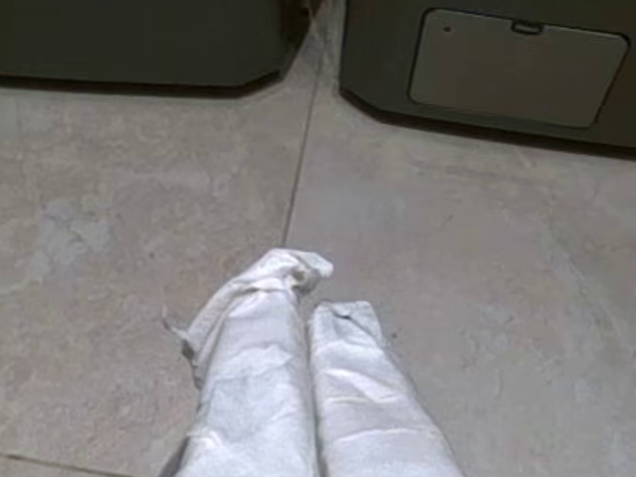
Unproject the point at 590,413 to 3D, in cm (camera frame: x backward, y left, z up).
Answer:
(-84.3, -22.5, -14.8)

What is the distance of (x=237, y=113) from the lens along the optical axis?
1.015 metres

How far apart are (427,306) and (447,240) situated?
0.074 m

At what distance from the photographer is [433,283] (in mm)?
910

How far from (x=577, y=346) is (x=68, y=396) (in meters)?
0.442

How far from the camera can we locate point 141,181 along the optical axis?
963 millimetres

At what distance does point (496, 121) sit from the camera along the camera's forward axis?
97.2cm

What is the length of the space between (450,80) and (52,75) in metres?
0.385

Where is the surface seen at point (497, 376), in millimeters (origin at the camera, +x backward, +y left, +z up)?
(-858, -150, -119)

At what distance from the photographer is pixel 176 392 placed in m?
0.833

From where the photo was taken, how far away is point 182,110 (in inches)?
39.95

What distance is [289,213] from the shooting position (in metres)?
0.949

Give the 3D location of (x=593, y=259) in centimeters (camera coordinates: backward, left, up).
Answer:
(-93.2, -24.5, -2.2)

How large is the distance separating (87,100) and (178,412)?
368 mm

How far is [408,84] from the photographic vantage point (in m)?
0.954

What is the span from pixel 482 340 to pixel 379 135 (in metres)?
0.241

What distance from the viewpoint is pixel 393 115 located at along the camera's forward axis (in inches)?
40.05

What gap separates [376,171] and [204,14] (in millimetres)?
218
